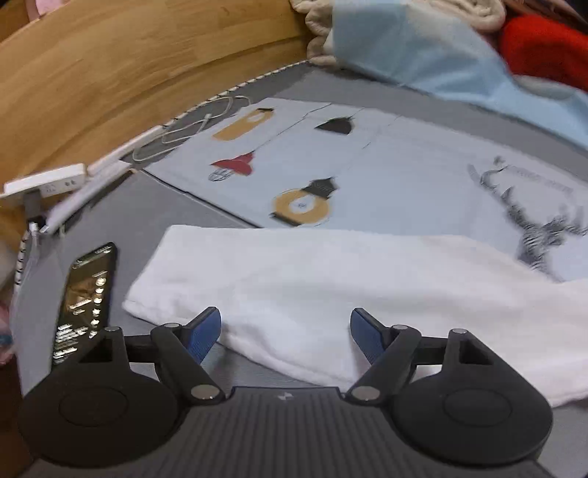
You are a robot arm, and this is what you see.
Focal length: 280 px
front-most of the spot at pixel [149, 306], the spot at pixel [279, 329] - the spot at pixel [279, 329]
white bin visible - false
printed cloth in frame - true
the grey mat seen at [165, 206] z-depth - 327 mm
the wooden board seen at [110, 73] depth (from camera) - 400 mm
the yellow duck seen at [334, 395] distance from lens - no yellow duck visible
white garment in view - true
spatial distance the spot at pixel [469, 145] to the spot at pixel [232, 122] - 411 mm
